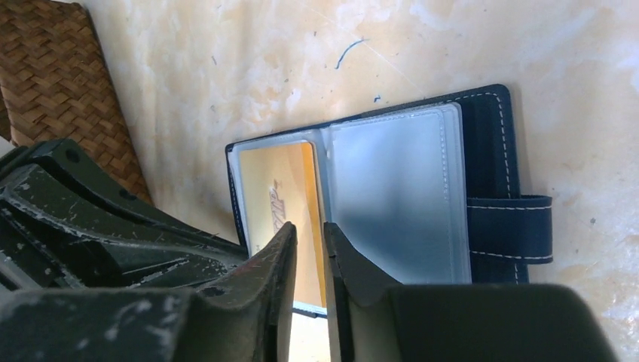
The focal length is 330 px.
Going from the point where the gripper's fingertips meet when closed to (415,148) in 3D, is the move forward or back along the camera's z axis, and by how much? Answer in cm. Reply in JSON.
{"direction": "back", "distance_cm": 2.3}

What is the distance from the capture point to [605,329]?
0.355ft

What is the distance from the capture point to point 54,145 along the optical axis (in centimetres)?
16.2

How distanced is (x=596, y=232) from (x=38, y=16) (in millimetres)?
410

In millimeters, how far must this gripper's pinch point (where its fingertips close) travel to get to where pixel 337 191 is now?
21

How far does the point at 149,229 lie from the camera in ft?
0.57

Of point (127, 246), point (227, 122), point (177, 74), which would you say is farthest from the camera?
point (177, 74)

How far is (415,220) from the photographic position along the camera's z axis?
12.8cm

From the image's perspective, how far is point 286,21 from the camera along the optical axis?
174 millimetres

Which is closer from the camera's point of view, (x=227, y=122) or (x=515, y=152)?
(x=515, y=152)

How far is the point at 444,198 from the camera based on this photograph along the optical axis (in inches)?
4.74

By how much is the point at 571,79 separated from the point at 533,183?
36 mm

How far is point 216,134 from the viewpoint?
221 mm

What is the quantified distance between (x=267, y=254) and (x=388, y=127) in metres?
0.07

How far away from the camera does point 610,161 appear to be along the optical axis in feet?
0.34

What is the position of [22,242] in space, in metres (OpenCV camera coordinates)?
(-0.132, 0.026, 0.143)

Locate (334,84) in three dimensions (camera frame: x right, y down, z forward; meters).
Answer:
(0.008, -0.048, 0.161)

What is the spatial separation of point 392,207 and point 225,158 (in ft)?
0.42

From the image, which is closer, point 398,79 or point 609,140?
point 609,140

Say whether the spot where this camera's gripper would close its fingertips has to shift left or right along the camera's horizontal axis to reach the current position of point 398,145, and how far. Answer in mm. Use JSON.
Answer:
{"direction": "right", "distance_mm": 35}

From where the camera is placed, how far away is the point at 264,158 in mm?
181

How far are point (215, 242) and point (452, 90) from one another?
150 millimetres

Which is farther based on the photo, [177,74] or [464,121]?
[177,74]

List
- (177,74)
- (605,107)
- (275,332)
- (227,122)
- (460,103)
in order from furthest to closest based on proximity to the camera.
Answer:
(177,74) → (227,122) → (460,103) → (605,107) → (275,332)

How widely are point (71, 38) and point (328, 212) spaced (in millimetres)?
303

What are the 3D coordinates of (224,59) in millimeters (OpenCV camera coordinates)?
(-61, -79, 208)

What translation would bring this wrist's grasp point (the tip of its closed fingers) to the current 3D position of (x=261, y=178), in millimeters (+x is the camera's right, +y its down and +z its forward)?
(-29, -23, 35)
